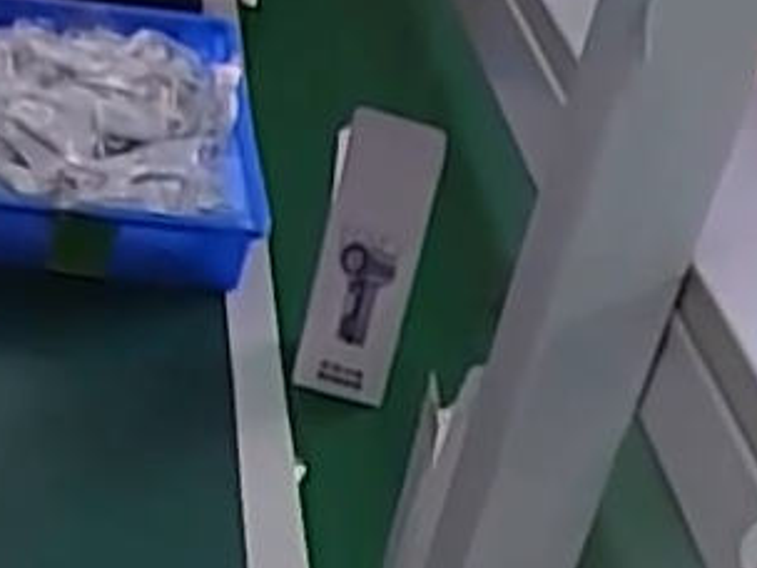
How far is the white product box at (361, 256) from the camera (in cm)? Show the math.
Opposite edges: (399, 116), (329, 396)
Real size ≈ 22.3 cm
Apparent size = sqrt((399 - 329)^2 + (396 - 116)^2) = 289 px
Focal length ≈ 1530 px
Depth = focal length * real size / apparent size = 1530 * 22.3 / 289 = 118.1 cm
